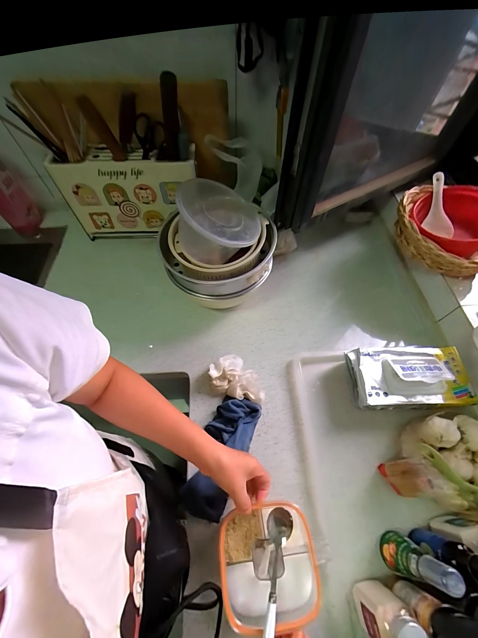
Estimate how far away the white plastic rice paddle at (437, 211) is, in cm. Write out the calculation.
Opposite edges: (443, 173), (429, 232)
Actual size ≈ 14.4 cm
Apparent size = √((443 - 429)² + (232 - 173)²) = 61 px
Focal length ≈ 250 px
Distance from the camera = focal length × actual size / apparent size = 250 × 14.4 / 61 = 59.0 cm
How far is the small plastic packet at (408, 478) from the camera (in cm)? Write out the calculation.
Opposite edges: (377, 467), (446, 489)
Actual size ≈ 12.6 cm
Apparent size = √((446 - 377)² + (489 - 467)²) = 72 px
Distance from the camera = focal length × actual size / apparent size = 250 × 12.6 / 72 = 43.8 cm
